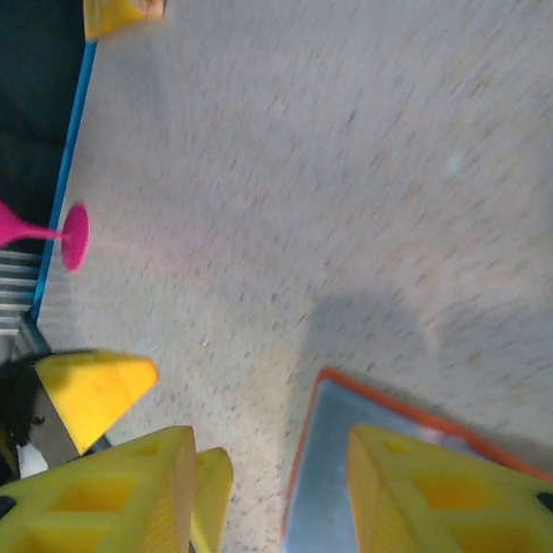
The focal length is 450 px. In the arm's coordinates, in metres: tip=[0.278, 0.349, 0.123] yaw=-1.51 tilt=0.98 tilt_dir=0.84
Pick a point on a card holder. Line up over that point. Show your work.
Card holder: pixel (323, 462)
Spot straight below the gripper: (489, 406)
Gap right in the picture ~ -0.076 m
Gap up in the picture ~ -0.029 m
Picture right, in the arm's axes = (cos(yaw), sin(yaw)) = (cos(-1.51), sin(-1.51)) = (0.061, -0.998)
Picture up, in the arm's axes = (-sin(yaw), cos(yaw)) = (0.998, 0.061)
Move = gap right * picture right + gap up * picture up = -0.076 * (0.061, -0.998) + (-0.029) * (0.998, 0.061) = (-0.034, 0.074) m
New position = tip + move = (0.278, 0.349) + (-0.034, 0.074) = (0.244, 0.423) m
Distance to move = sqrt((-0.034)**2 + 0.074**2) = 0.081 m
Lined up already (within 0.02 m)? 0.081 >= 0.02, so no
